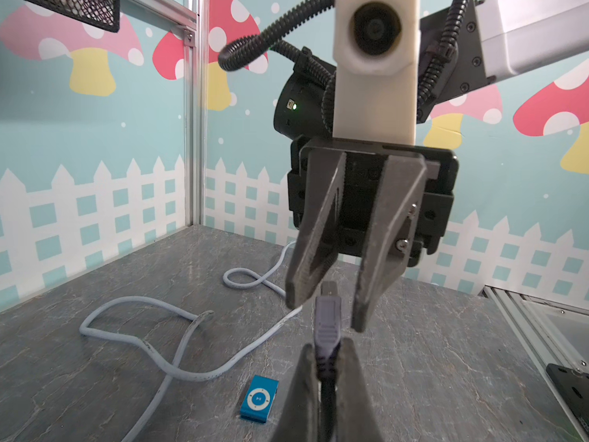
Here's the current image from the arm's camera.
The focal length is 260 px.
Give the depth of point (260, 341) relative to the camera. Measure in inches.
14.2 inches.
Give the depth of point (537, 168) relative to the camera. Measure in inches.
18.0 inches.
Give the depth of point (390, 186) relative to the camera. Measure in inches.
4.8 inches.
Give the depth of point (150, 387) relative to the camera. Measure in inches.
11.8 inches.
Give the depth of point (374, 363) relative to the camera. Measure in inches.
13.6 inches.
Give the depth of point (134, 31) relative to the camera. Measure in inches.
19.8 inches.
